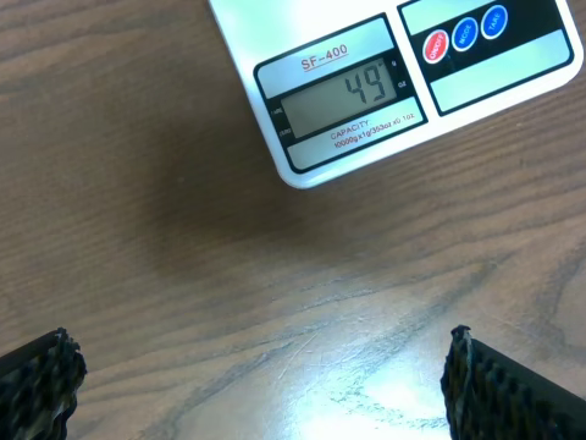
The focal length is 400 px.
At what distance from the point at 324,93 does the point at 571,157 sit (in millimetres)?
126

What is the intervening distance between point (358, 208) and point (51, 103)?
17.1 centimetres

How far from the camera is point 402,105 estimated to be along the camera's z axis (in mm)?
188

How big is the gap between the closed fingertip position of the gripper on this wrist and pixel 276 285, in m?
0.102

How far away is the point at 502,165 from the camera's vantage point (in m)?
0.203

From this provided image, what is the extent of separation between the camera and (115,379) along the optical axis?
0.628ft

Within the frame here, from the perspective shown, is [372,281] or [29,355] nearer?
[29,355]

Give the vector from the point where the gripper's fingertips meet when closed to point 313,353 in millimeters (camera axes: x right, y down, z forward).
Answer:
(18, 31, 99)

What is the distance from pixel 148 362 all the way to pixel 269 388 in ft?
0.202

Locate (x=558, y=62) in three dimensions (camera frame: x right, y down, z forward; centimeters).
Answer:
(12.2, -7.2, 19.1)

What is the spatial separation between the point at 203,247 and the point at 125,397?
3.33 inches

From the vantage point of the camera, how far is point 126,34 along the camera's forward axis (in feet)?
0.675

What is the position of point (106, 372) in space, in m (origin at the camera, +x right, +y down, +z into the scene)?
(-0.094, 0.077, 0.192)

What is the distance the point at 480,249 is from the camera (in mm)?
199

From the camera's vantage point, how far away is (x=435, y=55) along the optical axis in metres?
0.188

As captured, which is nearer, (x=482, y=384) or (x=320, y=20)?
(x=482, y=384)

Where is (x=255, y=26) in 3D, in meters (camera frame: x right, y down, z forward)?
(-0.018, -0.092, 0.187)

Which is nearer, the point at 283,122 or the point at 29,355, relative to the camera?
the point at 29,355

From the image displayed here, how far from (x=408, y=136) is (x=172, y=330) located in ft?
0.483

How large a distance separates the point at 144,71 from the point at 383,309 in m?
0.173

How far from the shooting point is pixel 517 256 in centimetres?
19.9

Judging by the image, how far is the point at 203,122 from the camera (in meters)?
0.202

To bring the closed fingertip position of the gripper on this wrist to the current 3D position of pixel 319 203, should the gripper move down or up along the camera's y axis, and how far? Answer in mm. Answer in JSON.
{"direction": "up", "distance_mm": 42}

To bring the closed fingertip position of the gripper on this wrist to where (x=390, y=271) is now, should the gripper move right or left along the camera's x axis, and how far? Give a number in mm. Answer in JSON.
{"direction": "right", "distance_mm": 55}

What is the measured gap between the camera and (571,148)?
204 millimetres
